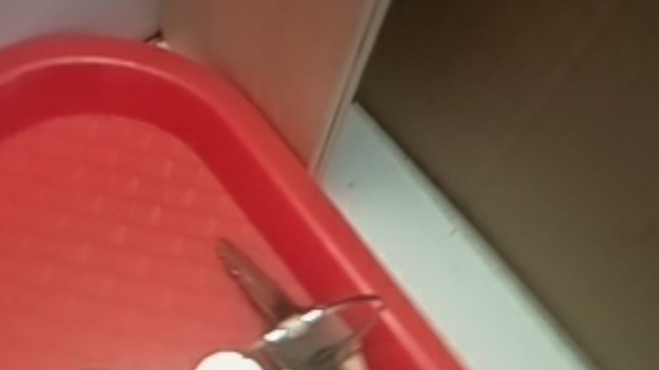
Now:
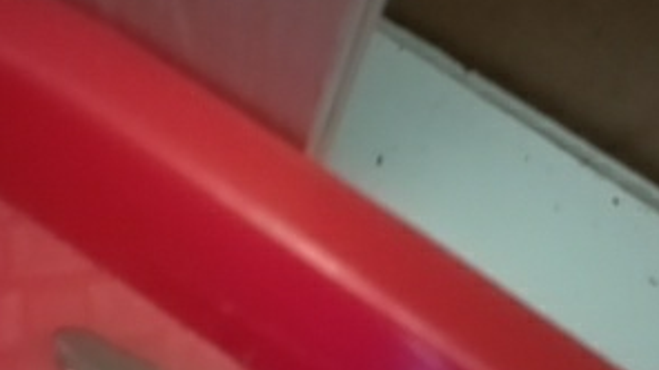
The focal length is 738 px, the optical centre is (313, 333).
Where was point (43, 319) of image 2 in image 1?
[202, 203]
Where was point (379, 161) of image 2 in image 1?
[350, 185]
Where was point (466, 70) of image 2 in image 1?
[407, 157]
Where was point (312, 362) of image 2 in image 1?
[290, 241]
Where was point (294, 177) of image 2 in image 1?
[300, 175]
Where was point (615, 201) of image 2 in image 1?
[453, 230]
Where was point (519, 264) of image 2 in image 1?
[396, 242]
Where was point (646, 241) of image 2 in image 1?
[460, 251]
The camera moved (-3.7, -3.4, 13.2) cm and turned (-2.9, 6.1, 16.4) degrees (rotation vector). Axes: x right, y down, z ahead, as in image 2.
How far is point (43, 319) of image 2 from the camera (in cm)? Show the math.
In image 1: (202, 203)
Lens distortion: small
Corrected for the turn = (202, 203) rotated by (2.9, -6.1, -16.4) degrees = (81, 210)
Parallax in y = 210 - 319 = -109 px
Pixels from centre = 210 - 333 = -123 px
Depth = (focal length * move down - pixels from centre * move ahead) / parallax = (738 * (-3.4) - (-123) * 13.2) / (-109) = (-2509.2 - (-1623.6)) / (-109) = -885.6 / (-109) = 8.1 cm
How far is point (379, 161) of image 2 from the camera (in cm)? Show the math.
In image 1: (350, 185)
Lens distortion: small
Corrected for the turn = (350, 185) rotated by (2.9, -6.1, -16.4) degrees = (223, 152)
Parallax in x = 223 - 379 = -156 px
Pixels from centre = 223 - 313 = -90 px
Depth = (focal length * move right - pixels from centre * move ahead) / parallax = (738 * (-3.7) - (-90) * 13.2) / (-156) = (-2730.6 - (-1188)) / (-156) = -1542.6 / (-156) = 9.9 cm
